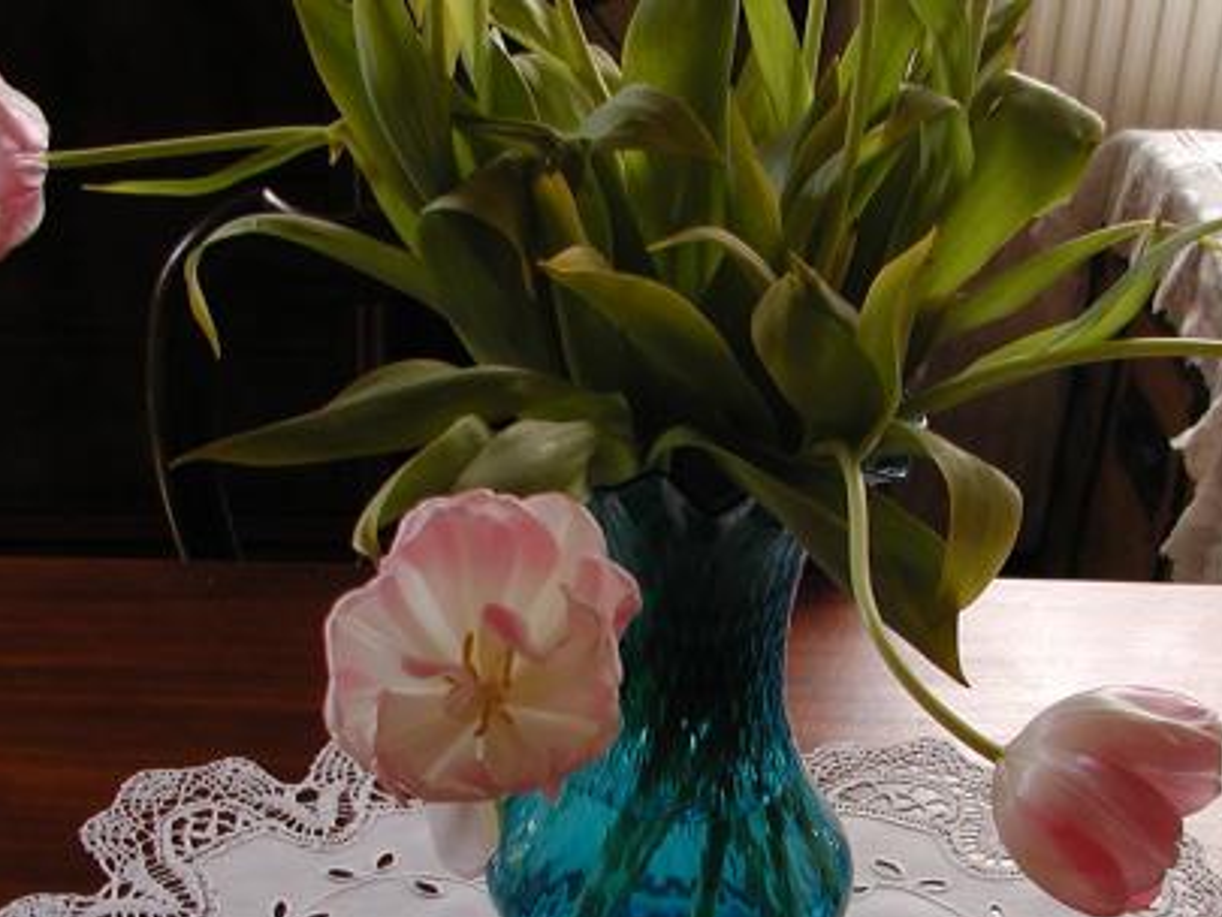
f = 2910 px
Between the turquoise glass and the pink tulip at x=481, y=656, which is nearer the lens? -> the pink tulip
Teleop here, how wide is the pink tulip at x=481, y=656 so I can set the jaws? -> approximately 3.4 inches
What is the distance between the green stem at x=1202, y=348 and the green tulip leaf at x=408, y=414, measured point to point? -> approximately 9.4 inches
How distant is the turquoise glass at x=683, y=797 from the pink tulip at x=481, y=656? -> approximately 8.2 inches
